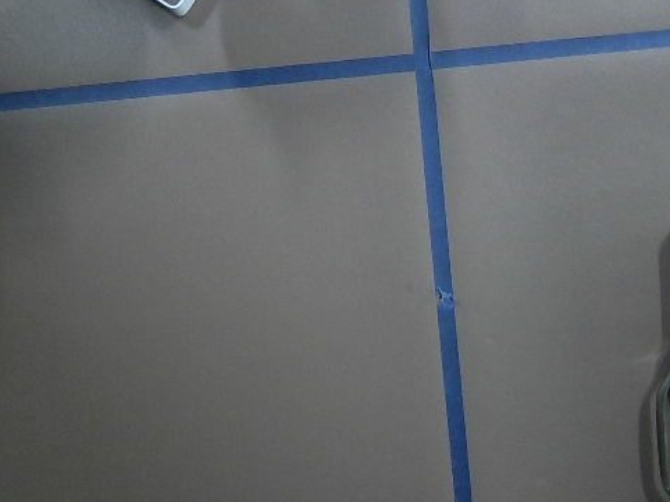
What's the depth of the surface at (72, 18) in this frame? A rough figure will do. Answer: 37 centimeters
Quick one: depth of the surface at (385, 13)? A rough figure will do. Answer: 36 centimeters
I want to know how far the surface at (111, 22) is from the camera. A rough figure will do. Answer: 37 centimeters
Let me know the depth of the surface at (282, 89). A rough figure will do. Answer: 37 centimeters
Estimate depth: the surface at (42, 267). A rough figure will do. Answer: 37 centimeters
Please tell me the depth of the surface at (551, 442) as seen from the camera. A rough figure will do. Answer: 37 centimeters
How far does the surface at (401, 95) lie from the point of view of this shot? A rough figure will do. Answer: 36 centimeters
